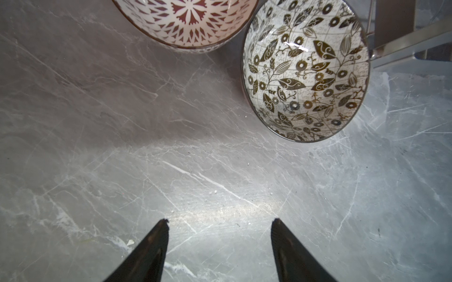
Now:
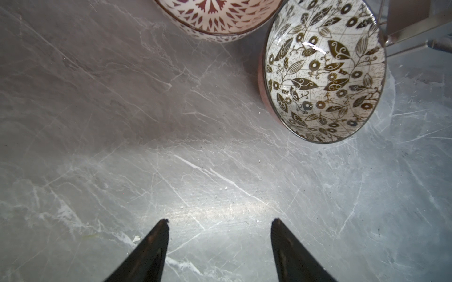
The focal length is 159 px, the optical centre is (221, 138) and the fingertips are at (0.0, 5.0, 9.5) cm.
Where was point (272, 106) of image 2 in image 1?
[252, 109]
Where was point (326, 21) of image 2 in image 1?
[310, 21]
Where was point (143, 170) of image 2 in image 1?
[134, 176]
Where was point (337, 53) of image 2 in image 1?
[323, 53]
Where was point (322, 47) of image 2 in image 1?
[308, 48]
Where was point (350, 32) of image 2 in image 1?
[333, 32]
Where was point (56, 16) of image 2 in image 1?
[48, 37]
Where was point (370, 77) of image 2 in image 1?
[355, 76]
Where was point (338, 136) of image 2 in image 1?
[321, 135]
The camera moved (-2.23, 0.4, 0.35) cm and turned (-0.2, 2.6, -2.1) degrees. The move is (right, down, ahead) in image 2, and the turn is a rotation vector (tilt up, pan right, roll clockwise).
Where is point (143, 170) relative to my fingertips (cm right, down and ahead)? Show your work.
Same point in image 1: (134, 176)
Lens distortion: small
Corrected for the turn = (134, 176) rotated by (0.2, -2.6, 2.1) degrees = (123, 173)
Shift in x = 123 - 143 = -20 px
Pixels from centre = 123 - 221 = -98 px
Depth = (focal length * move right - pixels from centre * move ahead) / shift = (159 * (-2.23) - (-98) * 0.35) / (-20) = (-354.57 - (-34.3)) / (-20) = -320.27 / (-20) = 16.0 cm
Right of the camera: about -7.9 cm
Down from the camera: about 3.0 cm
From the fingertips = (right, down, depth) - fingertips = (-7.9, 3.0, 16.0) - (0.0, 5.0, 9.5) = (-7.9, -2.0, 6.5) cm
Between the fingers? no
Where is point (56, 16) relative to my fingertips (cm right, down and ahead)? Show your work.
Same point in image 1: (48, 37)
Lens distortion: small
Corrected for the turn = (48, 37) rotated by (0.2, -2.6, 2.1) degrees = (35, 24)
Shift in x = 35 - 56 = -21 px
Pixels from centre = 35 - 221 = -186 px
Depth = (focal length * move right - pixels from centre * move ahead) / shift = (159 * (-2.23) - (-186) * 0.35) / (-21) = (-354.57 - (-65.1)) / (-21) = -289.47 / (-21) = 13.8 cm
Right of the camera: about -14.4 cm
Down from the camera: about -10.0 cm
From the fingertips = (right, down, depth) - fingertips = (-14.4, -10.0, 13.8) - (0.0, 5.0, 9.5) = (-14.4, -15.0, 4.3) cm
Between the fingers? no
